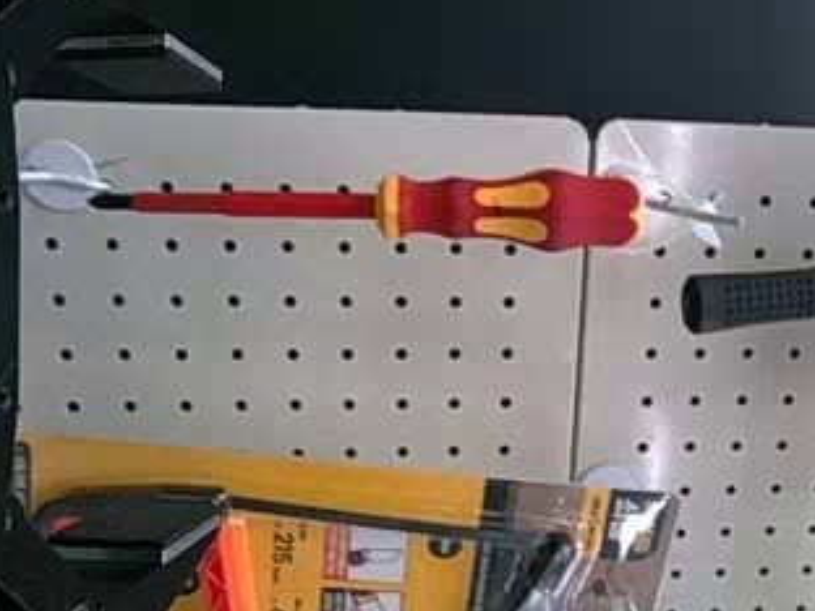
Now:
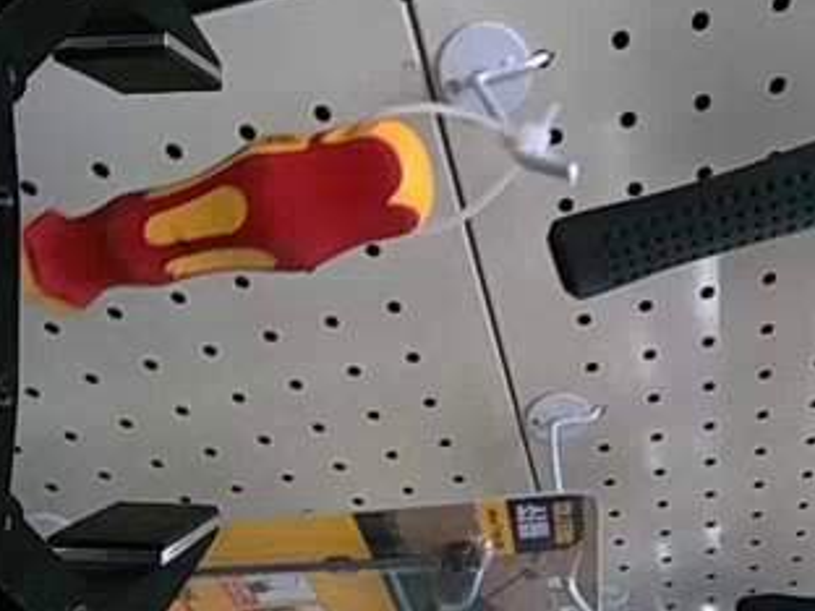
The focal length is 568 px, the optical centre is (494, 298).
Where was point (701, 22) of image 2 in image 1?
[765, 202]
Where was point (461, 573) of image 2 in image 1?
[558, 556]
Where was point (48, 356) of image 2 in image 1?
[216, 325]
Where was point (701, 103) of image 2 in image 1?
[758, 253]
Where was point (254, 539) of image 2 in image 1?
[394, 486]
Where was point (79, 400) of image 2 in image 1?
[216, 373]
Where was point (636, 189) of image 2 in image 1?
hidden
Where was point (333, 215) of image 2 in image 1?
[592, 215]
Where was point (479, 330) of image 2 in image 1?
[565, 390]
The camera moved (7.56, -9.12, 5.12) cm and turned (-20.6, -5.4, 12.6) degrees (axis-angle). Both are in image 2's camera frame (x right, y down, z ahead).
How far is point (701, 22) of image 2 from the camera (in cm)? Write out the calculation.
Match in image 1: (765, 202)
Lens distortion: small
Corrected for the turn = (765, 202) rotated by (20.6, 5.4, -12.6) degrees = (828, -126)
Disparity in y = -126 - 22 = -148 px
Pixels from centre = -126 - 298 = -424 px
Depth = (focal length × move down - pixels from centre × move ahead) / disparity = (568 × (-9.12) - (-424) × 5.12) / (-148) = (-5180.16 - (-2170.88)) / (-148) = -3009.28 / (-148) = 20.3 cm
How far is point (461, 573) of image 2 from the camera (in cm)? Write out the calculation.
Match in image 1: (558, 556)
Lens distortion: small
Corrected for the turn = (558, 556) rotated by (20.6, 5.4, -12.6) degrees = (635, 316)
Disparity in y = 316 - 573 = -257 px
Pixels from centre = 316 - 298 = 18 px
Depth = (focal length × move down - pixels from centre × move ahead) / disparity = (568 × (-9.12) - 18 × 5.12) / (-257) = (-5180.16 - 92.16) / (-257) = -5272.32 / (-257) = 20.5 cm
